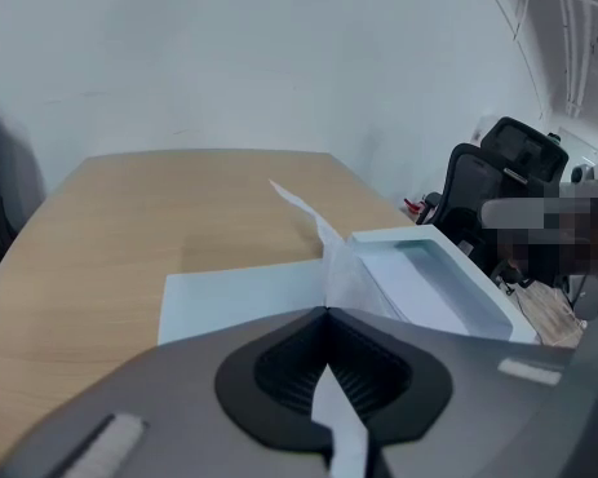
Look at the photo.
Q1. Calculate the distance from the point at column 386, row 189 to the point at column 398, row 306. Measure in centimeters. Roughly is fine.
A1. 107 cm

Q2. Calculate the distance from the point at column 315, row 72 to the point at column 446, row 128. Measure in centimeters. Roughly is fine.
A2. 105 cm

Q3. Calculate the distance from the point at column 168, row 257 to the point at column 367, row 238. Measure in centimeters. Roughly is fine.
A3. 34 cm

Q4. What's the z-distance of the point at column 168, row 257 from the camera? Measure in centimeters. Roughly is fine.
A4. 31 cm

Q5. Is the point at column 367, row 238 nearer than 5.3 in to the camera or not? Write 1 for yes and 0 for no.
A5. 0

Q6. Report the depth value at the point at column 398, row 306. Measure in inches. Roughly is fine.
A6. 11 in

